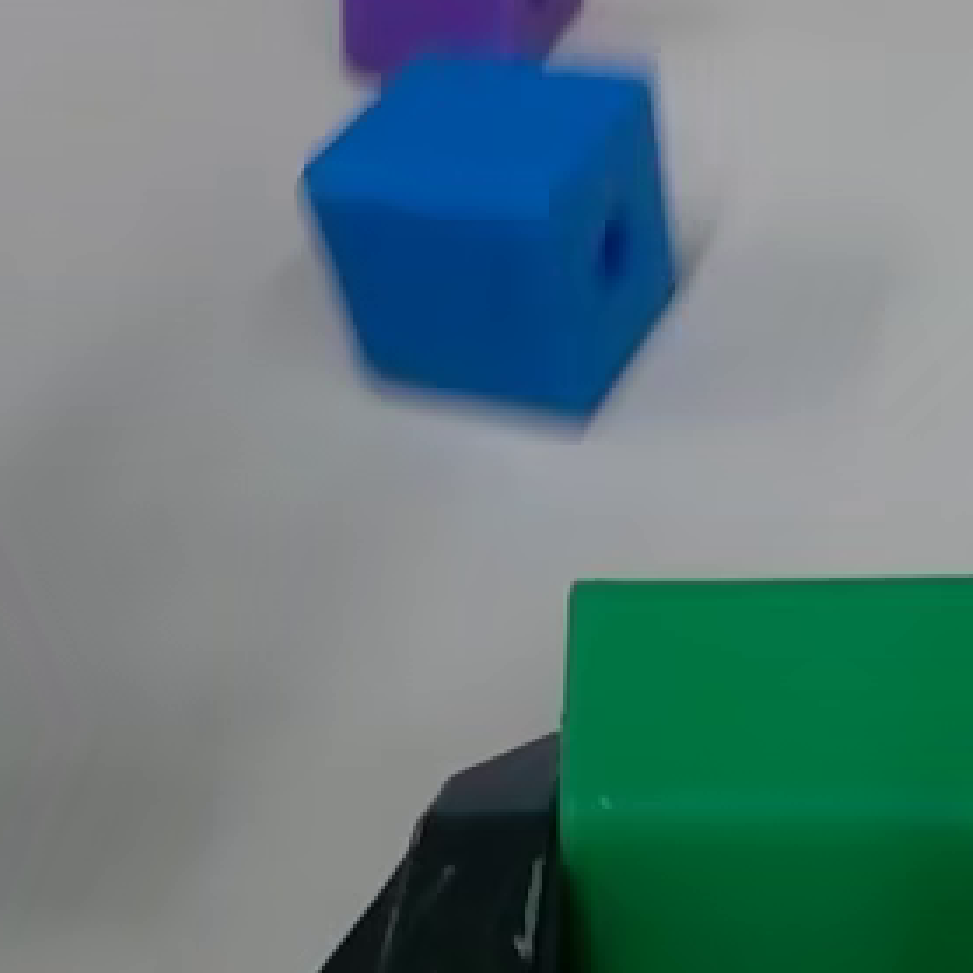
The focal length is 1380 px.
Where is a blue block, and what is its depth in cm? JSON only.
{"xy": [495, 215], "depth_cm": 14.1}
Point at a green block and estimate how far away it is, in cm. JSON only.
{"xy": [838, 789], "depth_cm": 7.3}
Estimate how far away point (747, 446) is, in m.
0.15
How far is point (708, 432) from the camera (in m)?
0.15
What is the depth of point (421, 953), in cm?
6.6
